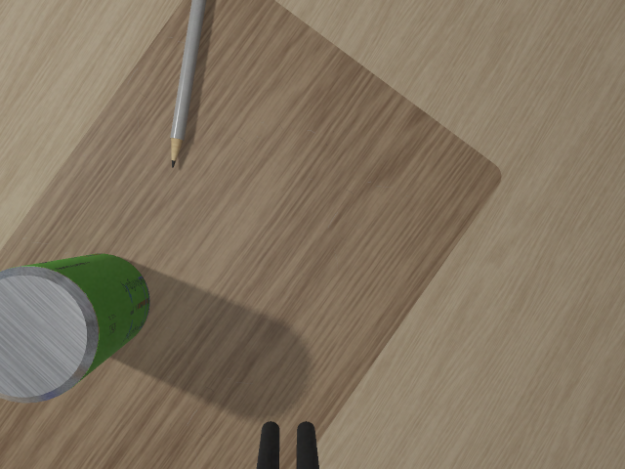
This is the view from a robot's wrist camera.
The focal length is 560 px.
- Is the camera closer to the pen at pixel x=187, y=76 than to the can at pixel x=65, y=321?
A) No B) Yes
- A
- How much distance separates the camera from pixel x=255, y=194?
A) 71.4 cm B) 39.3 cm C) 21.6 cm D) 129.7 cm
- B
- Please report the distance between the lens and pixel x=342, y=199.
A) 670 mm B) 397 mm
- B
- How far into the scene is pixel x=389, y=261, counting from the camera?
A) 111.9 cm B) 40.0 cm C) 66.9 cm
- B
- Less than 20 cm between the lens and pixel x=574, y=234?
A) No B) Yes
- A
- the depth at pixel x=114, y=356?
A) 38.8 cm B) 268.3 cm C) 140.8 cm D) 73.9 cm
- A
